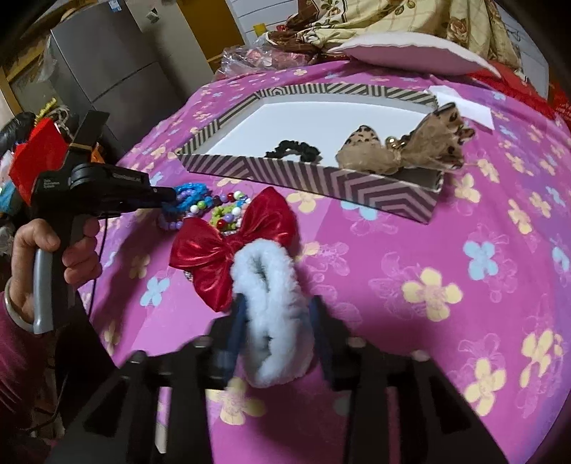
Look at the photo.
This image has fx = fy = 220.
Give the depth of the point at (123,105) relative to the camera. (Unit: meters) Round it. 0.85 meters
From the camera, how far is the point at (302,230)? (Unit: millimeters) 182 millimeters
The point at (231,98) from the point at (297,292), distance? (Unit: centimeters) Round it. 62 centimeters
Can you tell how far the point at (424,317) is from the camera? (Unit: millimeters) 112 millimeters
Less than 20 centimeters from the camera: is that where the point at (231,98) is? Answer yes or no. no
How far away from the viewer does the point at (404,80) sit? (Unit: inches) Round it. 13 inches
